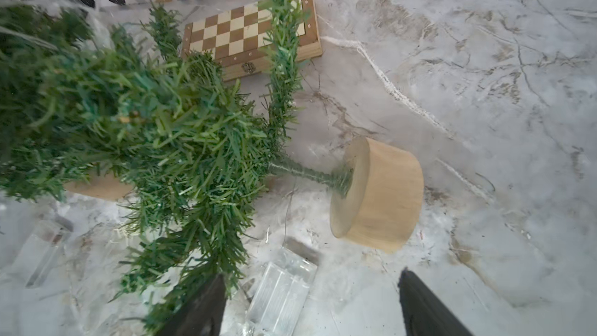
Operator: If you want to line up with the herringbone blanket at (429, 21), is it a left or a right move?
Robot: I can't answer that: there isn't a herringbone blanket in the photo.
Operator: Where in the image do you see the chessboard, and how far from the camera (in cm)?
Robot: (242, 30), 39.7 centimetres
